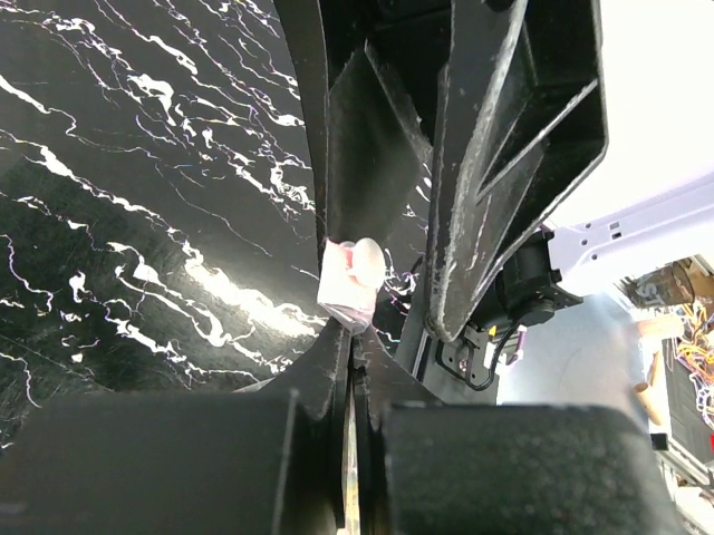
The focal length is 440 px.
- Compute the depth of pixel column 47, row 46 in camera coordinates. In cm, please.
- 36.6 cm.
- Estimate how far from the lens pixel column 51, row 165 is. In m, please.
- 0.337 m.
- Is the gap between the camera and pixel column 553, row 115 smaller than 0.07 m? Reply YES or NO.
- NO.
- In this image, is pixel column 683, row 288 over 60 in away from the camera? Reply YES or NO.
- NO.
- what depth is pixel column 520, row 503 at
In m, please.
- 0.036 m.
